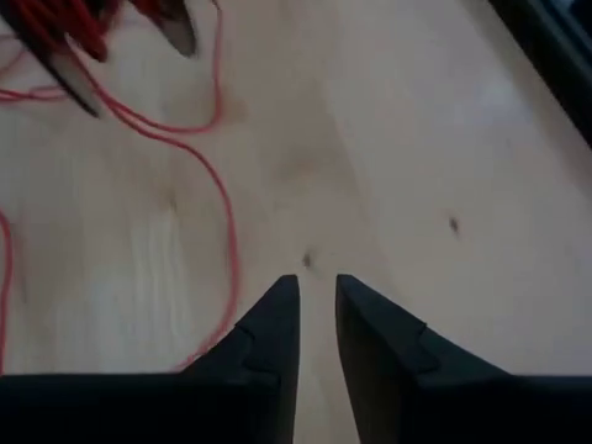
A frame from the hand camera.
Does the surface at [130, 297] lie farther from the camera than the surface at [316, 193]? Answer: No
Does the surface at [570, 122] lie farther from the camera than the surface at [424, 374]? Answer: Yes
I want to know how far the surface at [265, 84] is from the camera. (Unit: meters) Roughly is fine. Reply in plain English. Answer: 0.22m or so.
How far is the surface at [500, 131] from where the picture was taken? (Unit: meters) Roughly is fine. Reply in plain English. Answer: Depth: 0.22m.
